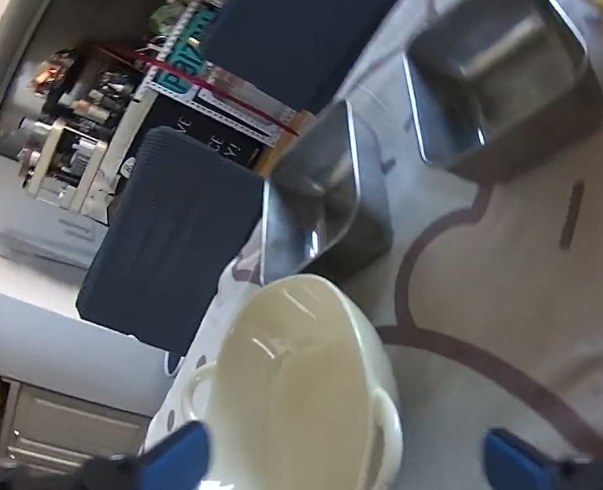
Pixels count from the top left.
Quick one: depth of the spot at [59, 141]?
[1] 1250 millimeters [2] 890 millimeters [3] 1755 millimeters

3

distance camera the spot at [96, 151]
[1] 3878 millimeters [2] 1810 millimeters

2

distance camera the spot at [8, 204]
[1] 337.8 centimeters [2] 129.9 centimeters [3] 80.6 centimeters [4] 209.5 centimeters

4

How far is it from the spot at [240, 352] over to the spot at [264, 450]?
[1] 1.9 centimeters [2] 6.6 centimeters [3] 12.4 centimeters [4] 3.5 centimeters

2

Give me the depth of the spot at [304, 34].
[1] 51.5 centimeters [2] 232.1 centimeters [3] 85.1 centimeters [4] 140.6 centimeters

3

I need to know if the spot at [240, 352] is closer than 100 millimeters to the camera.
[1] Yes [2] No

2

